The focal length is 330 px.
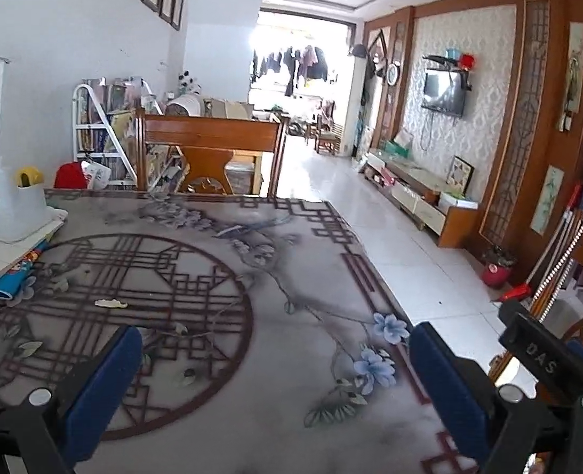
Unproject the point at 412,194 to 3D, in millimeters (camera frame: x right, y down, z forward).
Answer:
(1165, -411, 3007)

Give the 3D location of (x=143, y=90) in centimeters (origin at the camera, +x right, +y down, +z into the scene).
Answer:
(-89.1, -89.2, 171.0)

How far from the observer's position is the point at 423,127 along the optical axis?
344.5 centimetres

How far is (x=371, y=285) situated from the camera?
21.61 inches

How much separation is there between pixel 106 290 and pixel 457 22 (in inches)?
148.91

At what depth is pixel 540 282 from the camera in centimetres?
174.5

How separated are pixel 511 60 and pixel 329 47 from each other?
3.579m

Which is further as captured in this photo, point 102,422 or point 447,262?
point 447,262

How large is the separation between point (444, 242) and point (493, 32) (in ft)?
6.570

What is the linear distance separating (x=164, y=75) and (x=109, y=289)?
2.694 meters

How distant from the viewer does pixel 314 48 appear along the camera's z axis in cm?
478.1

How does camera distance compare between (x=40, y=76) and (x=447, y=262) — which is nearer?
(x=40, y=76)

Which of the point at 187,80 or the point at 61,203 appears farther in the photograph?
the point at 187,80

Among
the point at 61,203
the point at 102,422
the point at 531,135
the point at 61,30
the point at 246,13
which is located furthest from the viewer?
the point at 246,13

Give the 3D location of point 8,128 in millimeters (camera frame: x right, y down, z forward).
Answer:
(-770, -295, 609)

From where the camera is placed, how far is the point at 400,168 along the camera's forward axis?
10.807 ft

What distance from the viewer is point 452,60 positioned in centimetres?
261.7

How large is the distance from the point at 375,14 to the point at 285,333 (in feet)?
17.455

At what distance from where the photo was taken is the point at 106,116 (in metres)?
1.032

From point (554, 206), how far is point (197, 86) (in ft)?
12.171

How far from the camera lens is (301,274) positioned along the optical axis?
54.8 cm

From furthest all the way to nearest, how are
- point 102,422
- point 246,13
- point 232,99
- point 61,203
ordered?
1. point 232,99
2. point 246,13
3. point 61,203
4. point 102,422

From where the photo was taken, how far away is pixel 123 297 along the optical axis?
42.4 cm
